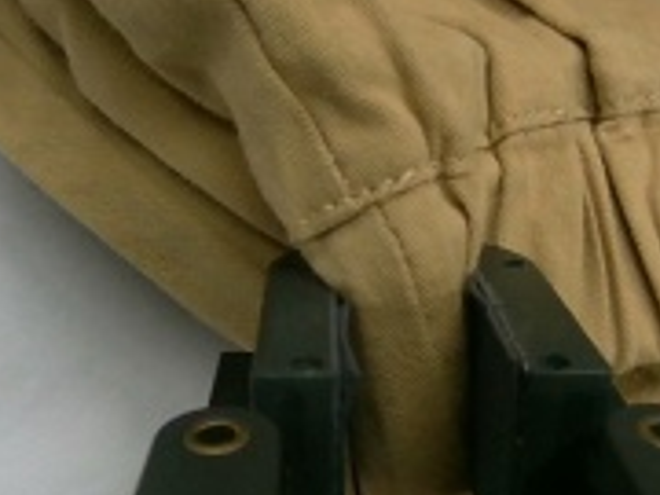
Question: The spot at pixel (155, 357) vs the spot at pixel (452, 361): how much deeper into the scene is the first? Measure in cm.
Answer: Around 4.8 cm, I think.

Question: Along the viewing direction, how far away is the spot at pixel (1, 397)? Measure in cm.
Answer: That's 12.9 cm.

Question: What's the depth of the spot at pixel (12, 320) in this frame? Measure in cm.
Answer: Estimated at 13.3 cm.

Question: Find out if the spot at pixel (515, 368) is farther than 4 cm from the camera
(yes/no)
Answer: Yes.

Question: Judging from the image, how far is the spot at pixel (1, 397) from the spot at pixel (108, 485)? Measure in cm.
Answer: Looks like 2.2 cm.

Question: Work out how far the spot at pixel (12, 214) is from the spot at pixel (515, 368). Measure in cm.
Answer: roughly 9.7 cm

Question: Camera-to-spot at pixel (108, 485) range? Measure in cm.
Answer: Somewhere near 13.1 cm.

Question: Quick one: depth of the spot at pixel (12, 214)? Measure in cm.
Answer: Somewhere near 13.8 cm.

